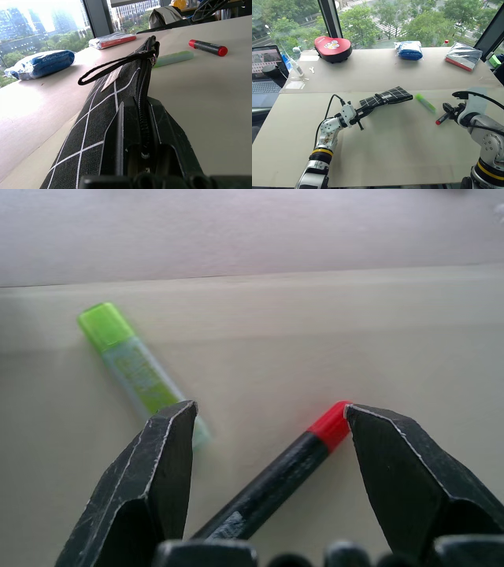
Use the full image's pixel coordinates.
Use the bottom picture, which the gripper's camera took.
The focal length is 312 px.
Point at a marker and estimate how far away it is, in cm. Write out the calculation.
Position in the image: (277, 479)
Endpoints: (267, 466), (292, 492)
Apparent size = sqrt((292 - 267)^2 + (492 - 466)^2) = 36 px
Physical size ≈ 1.7 cm
Depth = focal length * physical size / apparent size = 312 * 1.7 / 36 = 14.7 cm
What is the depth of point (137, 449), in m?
0.068
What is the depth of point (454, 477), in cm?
6.1
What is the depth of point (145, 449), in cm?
6.8
